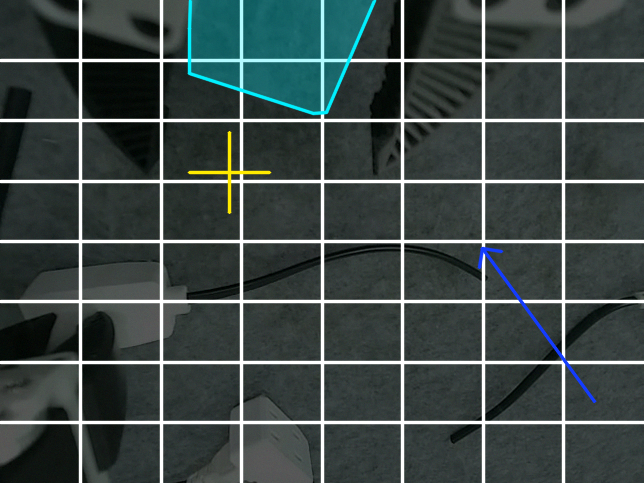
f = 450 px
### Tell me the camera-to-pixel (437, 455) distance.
269 mm

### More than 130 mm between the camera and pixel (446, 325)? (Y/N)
Y

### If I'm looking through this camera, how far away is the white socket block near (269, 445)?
201 mm

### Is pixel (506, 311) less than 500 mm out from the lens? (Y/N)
Y

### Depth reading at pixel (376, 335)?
218 mm

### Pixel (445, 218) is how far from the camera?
194 mm

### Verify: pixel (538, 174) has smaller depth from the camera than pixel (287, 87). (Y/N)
N

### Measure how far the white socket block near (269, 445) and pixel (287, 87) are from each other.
150 mm

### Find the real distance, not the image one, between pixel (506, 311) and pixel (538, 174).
71 mm

